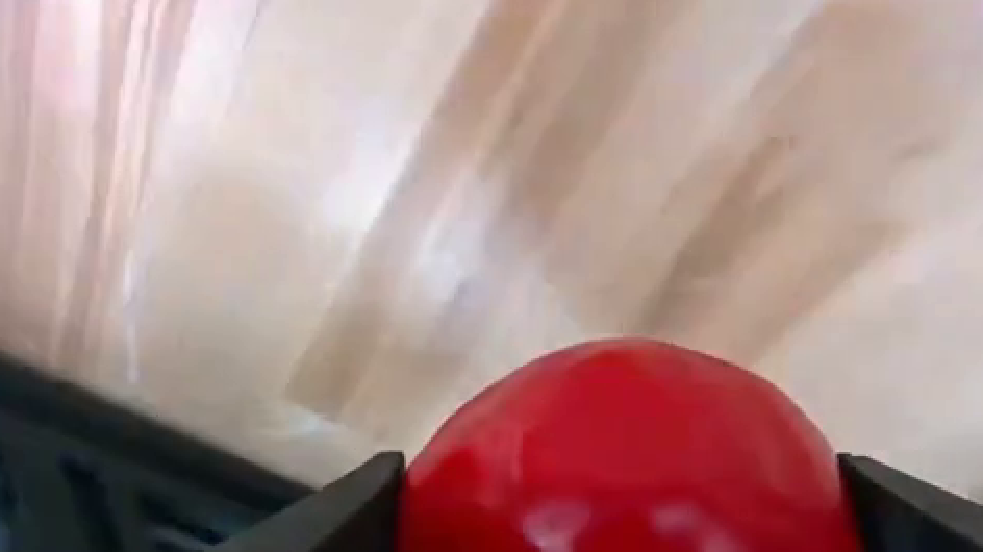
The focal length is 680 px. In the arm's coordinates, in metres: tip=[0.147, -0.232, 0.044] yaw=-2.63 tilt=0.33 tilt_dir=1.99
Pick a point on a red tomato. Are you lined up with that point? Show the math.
Red tomato: pixel (632, 530)
Where the gripper would land: (615, 291)
Gap right in the picture ~ -0.001 m
Gap up in the picture ~ 0.021 m, ignoring height (the point only appears below the landing spot because of the viewpoint)
Picture right, in the arm's axes = (cos(yaw), sin(yaw)) = (cos(-2.63), sin(-2.63)) = (-0.872, -0.490)
Picture up, in the arm's axes = (-sin(yaw), cos(yaw)) = (0.490, -0.872)
Move = gap right * picture right + gap up * picture up = -0.001 * (-0.872, -0.490) + 0.021 * (0.490, -0.872) = (0.011, -0.018) m
Target = tip + move = (0.147, -0.232) + (0.011, -0.018) = (0.158, -0.250) m
Length of the move = sqrt(0.011**2 + (-0.018)**2) = 0.021 m
Lined up (within 0.02 m)? 0.021 >= 0.02, so no
